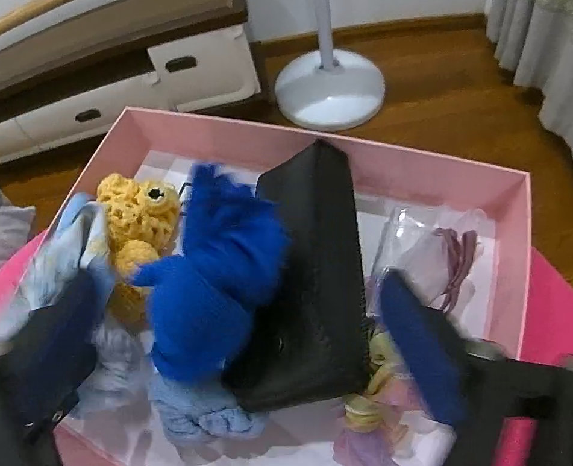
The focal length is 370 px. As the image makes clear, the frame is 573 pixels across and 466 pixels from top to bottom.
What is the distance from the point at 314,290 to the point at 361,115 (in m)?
1.10

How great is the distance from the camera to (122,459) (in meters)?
0.18

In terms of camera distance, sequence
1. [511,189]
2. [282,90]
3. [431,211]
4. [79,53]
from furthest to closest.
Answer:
[282,90] > [79,53] > [431,211] > [511,189]

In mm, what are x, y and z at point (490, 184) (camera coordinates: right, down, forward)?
(125, -24, 201)

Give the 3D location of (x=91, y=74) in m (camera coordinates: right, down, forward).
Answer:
(-0.622, -0.499, 0.999)

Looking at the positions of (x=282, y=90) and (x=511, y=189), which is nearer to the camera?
(x=511, y=189)

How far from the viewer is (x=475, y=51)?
128.0cm

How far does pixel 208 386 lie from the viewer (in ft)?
0.54

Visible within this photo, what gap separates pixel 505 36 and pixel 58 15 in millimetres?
1700

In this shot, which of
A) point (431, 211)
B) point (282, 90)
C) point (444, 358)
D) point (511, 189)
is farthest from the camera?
point (282, 90)

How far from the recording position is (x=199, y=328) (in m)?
0.15

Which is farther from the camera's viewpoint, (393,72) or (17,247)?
(393,72)

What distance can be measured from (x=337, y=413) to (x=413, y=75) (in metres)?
1.35

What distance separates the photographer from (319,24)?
1006 millimetres

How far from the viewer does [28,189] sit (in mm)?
1239

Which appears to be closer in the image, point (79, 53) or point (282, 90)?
point (79, 53)

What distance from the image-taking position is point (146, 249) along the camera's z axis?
0.21m

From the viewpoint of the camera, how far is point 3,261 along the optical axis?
507mm

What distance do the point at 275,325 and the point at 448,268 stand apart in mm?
83

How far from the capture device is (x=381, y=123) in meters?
1.18

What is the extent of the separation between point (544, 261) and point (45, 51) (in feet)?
4.54

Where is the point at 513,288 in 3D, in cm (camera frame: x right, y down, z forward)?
(12.7, 3.5, 17.9)

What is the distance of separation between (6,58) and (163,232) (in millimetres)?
1413
